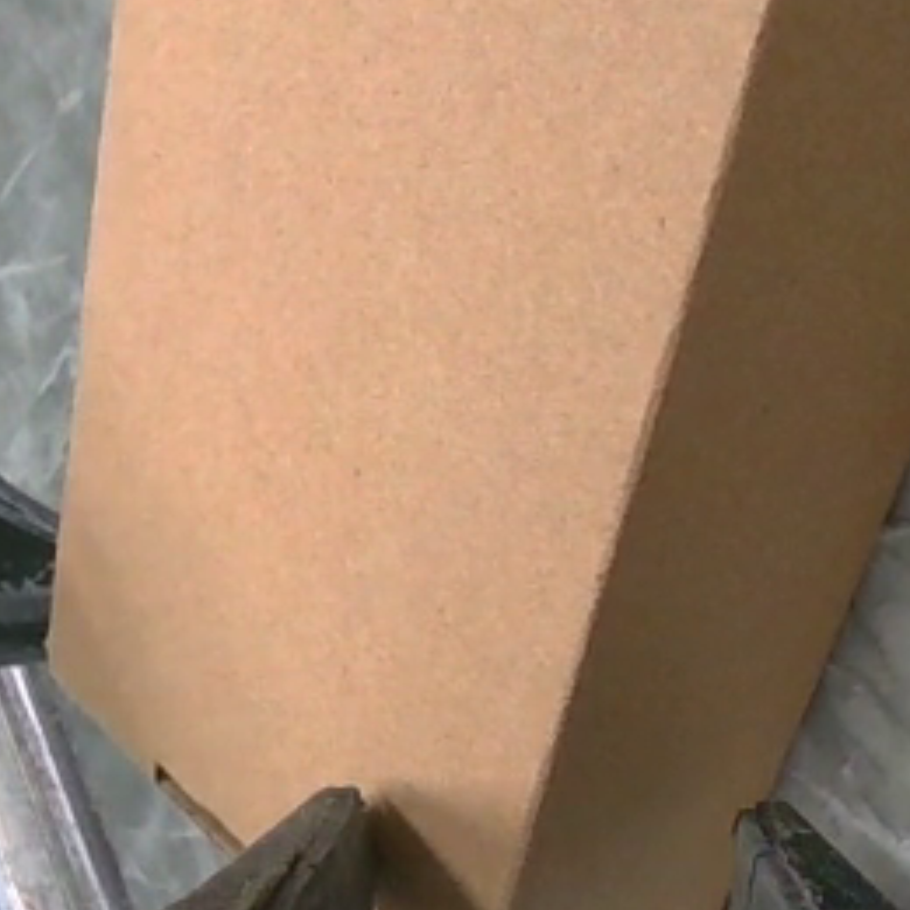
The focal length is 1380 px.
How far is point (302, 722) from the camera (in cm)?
15.6
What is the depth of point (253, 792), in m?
0.164
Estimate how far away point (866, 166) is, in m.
0.120
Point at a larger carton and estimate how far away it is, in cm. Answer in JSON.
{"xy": [561, 173], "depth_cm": 11.7}
